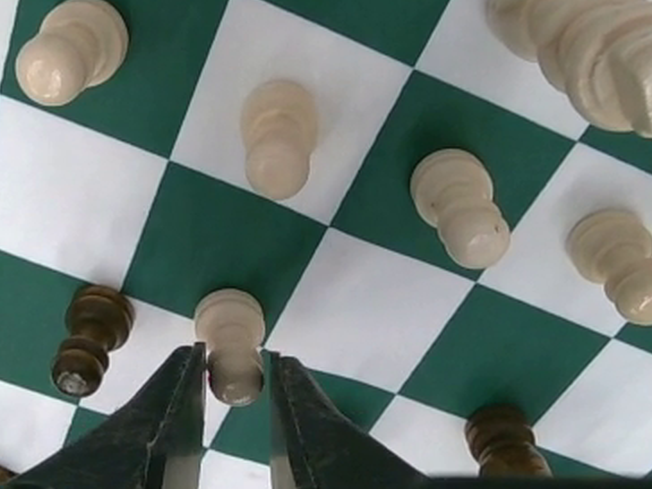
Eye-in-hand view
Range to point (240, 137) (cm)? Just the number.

14.3

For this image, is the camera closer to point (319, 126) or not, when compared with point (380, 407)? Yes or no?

yes

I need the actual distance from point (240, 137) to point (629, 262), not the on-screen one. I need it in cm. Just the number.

7.9

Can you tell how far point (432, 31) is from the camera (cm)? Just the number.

13.5

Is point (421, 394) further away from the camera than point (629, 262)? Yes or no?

yes

